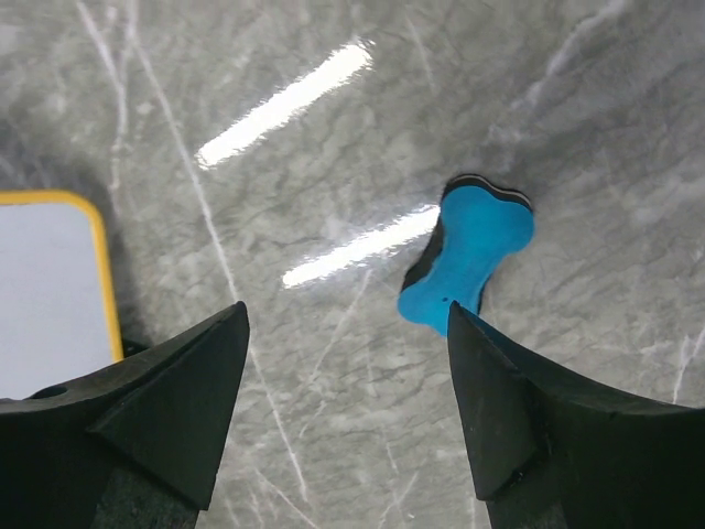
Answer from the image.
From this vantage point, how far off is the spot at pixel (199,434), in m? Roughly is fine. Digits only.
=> 0.11
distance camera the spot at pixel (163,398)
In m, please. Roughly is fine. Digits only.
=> 0.09
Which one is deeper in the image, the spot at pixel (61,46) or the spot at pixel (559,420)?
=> spot at pixel (61,46)
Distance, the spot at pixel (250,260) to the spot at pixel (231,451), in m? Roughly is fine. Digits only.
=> 0.18
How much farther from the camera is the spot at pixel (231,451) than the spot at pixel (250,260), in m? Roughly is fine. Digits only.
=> 0.10
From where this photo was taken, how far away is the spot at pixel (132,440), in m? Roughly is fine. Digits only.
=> 0.08
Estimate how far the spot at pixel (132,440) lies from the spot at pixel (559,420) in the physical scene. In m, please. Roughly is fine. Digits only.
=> 0.07
